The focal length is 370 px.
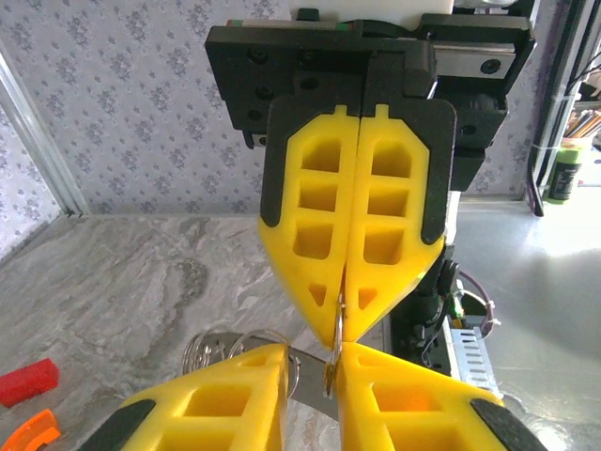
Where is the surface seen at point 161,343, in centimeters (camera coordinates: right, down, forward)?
(-20.6, 16.8, 52.5)

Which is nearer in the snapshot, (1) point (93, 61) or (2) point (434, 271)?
(2) point (434, 271)

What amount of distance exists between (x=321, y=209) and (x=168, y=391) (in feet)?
0.20

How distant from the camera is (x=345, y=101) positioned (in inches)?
4.17

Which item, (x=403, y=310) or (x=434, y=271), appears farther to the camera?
(x=403, y=310)

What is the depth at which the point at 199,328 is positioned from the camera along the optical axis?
0.54m

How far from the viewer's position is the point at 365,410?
62mm

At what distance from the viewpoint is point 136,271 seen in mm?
657

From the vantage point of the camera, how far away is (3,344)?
547mm

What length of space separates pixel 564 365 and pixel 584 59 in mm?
451

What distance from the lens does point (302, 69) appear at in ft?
0.38

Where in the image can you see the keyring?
[336,351]

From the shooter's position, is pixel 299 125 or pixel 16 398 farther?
pixel 16 398

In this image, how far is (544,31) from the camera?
573mm

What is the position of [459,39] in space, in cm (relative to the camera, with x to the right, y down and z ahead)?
(4.9, -5.9, 11.6)

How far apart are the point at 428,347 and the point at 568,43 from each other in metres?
0.50

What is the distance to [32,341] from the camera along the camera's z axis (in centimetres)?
54.7

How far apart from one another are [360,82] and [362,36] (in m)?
0.02
